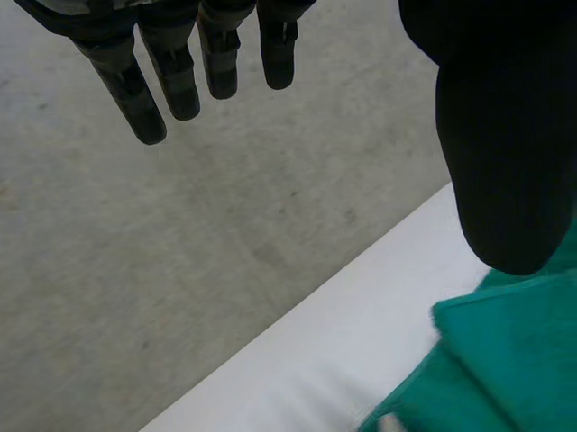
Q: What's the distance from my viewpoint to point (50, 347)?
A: 0.503 meters
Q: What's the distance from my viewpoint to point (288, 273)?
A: 0.634 meters
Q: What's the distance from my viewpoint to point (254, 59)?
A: 0.658 meters
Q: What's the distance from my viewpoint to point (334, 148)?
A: 0.694 meters
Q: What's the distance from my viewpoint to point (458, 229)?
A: 0.499 meters
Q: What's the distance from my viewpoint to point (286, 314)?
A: 0.616 meters
